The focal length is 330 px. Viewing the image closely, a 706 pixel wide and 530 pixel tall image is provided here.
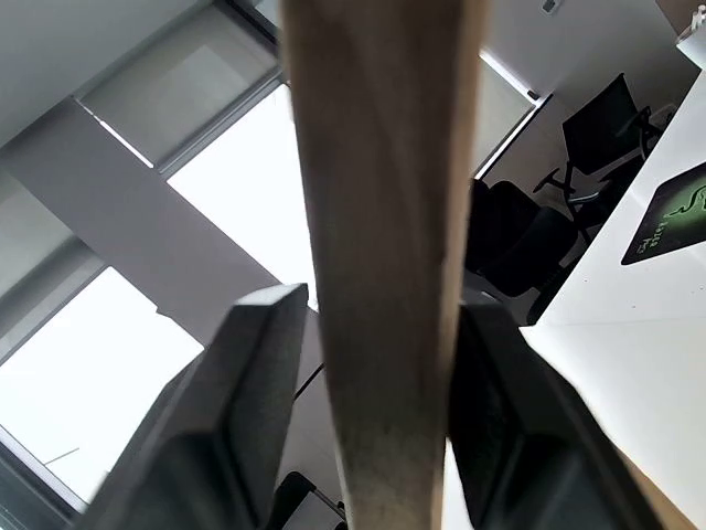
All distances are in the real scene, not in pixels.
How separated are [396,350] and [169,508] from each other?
4.5 centimetres

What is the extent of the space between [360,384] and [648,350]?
57.4cm

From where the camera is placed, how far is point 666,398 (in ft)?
1.300

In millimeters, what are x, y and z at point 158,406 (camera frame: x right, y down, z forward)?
(-36, 23, 60)

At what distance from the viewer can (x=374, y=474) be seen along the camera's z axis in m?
0.081

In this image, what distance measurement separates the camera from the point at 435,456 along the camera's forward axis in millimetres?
78

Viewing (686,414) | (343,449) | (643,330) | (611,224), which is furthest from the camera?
(611,224)

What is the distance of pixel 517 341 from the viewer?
68 mm

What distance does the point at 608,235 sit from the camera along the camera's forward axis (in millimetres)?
785

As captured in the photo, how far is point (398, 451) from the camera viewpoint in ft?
0.253

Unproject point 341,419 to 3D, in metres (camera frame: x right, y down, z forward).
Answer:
(-0.004, 0.031, 0.074)

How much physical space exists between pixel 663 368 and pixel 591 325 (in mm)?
181

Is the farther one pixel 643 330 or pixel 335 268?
pixel 643 330

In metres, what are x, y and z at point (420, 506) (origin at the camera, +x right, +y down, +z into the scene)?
(0.016, 0.059, 0.088)

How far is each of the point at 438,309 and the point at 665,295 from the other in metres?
0.643

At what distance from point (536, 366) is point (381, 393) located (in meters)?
0.031

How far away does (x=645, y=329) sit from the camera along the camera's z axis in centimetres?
49.9

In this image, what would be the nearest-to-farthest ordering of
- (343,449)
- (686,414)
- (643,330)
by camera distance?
(343,449), (686,414), (643,330)

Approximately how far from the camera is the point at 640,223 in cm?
70.9

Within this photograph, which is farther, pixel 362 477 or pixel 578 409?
pixel 362 477

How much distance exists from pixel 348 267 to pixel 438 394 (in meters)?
0.034

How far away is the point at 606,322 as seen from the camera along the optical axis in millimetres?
579

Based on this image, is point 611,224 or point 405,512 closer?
point 405,512
